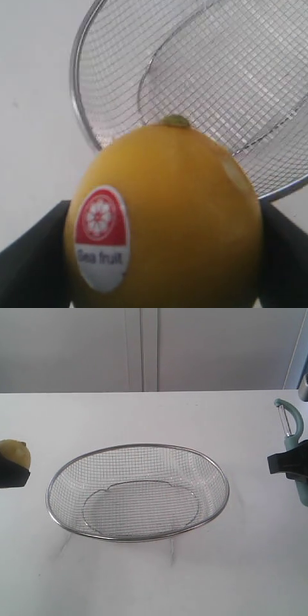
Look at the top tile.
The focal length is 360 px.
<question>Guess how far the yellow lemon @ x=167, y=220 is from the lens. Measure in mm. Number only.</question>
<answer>83</answer>
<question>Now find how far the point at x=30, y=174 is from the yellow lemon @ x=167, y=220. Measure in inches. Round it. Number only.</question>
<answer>9</answer>
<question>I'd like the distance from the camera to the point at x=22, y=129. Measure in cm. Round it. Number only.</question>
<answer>30</answer>
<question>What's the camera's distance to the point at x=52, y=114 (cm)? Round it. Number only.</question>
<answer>31</answer>
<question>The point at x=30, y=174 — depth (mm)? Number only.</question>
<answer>294</answer>
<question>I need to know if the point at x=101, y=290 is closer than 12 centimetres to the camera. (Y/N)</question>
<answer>Y</answer>
